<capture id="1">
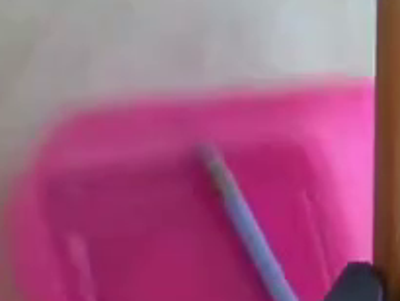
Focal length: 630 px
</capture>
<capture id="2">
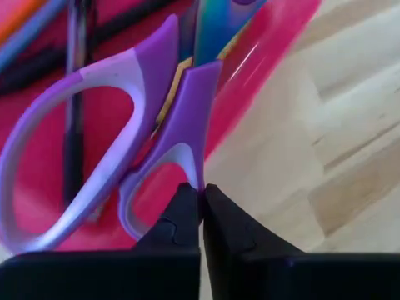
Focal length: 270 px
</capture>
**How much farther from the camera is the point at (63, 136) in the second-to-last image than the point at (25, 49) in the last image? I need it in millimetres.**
69mm

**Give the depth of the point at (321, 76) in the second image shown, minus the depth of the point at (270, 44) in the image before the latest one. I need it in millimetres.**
-44mm

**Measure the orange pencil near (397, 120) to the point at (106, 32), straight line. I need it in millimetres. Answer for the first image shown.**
roughly 141mm

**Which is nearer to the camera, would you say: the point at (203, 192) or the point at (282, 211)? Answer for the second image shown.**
the point at (203, 192)

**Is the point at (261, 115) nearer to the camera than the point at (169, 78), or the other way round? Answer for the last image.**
the point at (169, 78)

